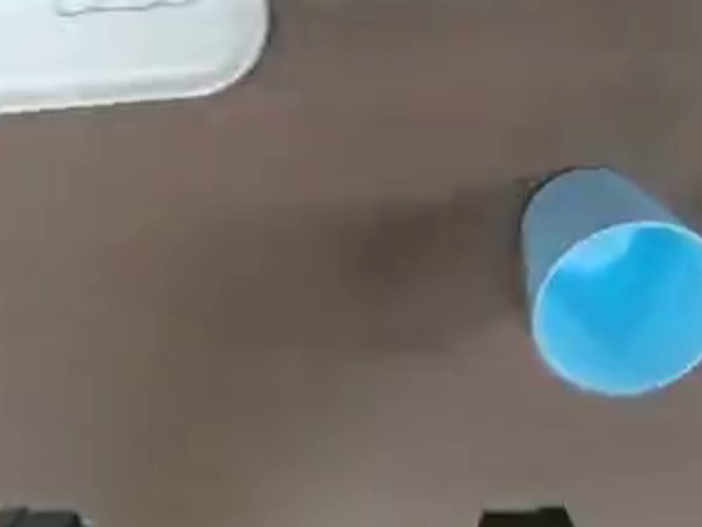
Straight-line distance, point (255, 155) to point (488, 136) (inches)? 4 inches.
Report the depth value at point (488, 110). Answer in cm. 40 centimetres.
